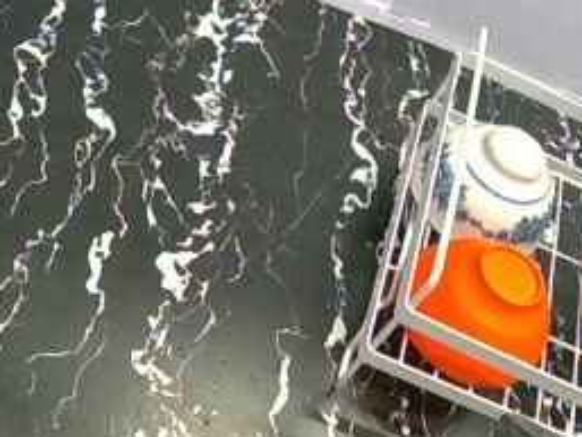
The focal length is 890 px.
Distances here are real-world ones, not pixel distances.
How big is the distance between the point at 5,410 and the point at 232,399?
0.478 ft

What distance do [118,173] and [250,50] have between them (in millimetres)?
192

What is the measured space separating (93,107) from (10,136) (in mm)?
73

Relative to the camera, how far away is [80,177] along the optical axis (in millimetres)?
636

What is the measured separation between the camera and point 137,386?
556mm

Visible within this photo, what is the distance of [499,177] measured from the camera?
2.144 feet

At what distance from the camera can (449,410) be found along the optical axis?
0.635 meters

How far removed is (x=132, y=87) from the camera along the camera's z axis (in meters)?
0.705

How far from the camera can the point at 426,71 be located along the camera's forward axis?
852 millimetres

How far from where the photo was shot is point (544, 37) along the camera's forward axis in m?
0.883

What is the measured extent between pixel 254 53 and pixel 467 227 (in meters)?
0.250

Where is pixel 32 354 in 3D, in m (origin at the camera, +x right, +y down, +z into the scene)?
(-0.162, 0.085, 0.542)

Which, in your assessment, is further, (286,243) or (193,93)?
(193,93)

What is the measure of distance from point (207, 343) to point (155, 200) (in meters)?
0.119

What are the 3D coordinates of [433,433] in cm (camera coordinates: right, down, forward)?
(10.0, 15.1, 61.8)

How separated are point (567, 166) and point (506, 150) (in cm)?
14.1

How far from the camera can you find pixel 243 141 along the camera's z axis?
28.13 inches

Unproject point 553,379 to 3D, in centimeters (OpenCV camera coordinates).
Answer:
(16.1, 9.9, 54.8)

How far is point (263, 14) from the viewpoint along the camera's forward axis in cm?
81.6

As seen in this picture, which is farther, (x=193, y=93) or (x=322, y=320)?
(x=193, y=93)
